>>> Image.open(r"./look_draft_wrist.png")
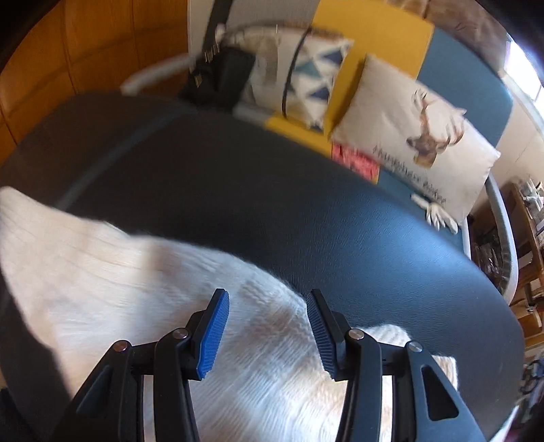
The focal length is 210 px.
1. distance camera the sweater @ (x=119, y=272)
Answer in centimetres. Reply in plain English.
Its depth is about 11.7 centimeters.
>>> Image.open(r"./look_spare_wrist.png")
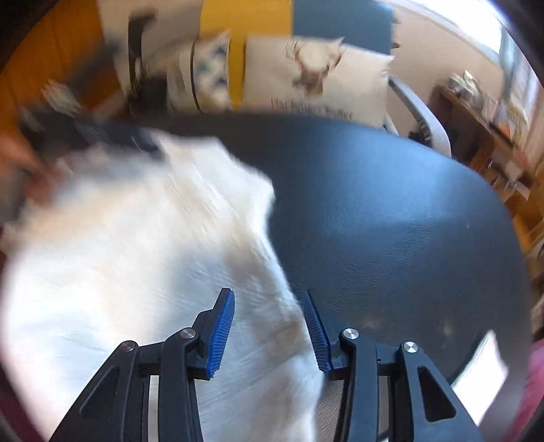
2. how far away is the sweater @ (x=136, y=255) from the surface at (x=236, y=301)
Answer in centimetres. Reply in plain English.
My estimate is 10.2 centimeters.
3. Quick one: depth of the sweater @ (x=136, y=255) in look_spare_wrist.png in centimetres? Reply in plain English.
About 16.1 centimeters from the camera.
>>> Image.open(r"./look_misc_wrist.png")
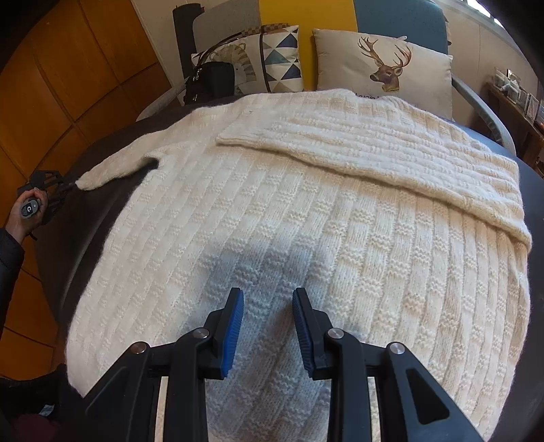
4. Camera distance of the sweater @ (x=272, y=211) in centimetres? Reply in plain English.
It's about 15.8 centimeters away.
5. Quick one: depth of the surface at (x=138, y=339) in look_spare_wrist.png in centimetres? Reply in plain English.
12.1 centimeters from the camera.
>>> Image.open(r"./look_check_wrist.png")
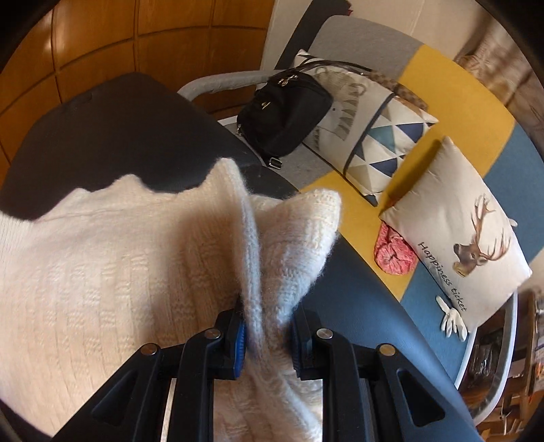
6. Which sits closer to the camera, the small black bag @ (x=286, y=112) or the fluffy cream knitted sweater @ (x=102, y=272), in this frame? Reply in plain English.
The fluffy cream knitted sweater is closest.
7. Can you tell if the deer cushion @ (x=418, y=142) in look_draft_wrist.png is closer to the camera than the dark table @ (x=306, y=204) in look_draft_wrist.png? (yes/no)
no
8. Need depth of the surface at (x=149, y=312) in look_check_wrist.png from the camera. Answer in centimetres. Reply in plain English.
Depth: 11.0 centimeters.
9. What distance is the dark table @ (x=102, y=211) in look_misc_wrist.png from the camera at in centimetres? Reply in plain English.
Roughly 26.2 centimeters.
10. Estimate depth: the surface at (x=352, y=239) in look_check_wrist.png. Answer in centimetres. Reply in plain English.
Close to 47.5 centimeters.
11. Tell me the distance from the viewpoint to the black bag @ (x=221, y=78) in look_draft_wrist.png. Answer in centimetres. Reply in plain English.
The black bag @ (x=221, y=78) in look_draft_wrist.png sits about 47.3 centimeters away.
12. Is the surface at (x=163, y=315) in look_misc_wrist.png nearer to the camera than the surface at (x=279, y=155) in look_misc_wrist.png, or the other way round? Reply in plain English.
That would be the surface at (x=163, y=315) in look_misc_wrist.png.
